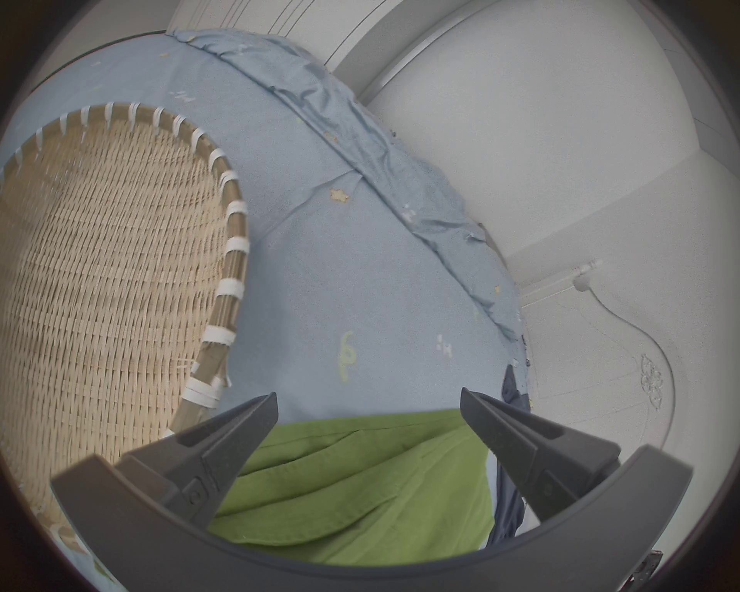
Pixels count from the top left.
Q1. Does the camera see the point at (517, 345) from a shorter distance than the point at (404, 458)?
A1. no

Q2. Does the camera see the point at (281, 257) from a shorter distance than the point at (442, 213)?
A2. yes

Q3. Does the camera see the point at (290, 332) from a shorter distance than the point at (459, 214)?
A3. yes

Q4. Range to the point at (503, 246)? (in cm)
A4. 139.0

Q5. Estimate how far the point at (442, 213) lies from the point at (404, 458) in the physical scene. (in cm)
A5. 49.5

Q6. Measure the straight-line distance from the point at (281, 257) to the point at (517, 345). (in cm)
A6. 93.4

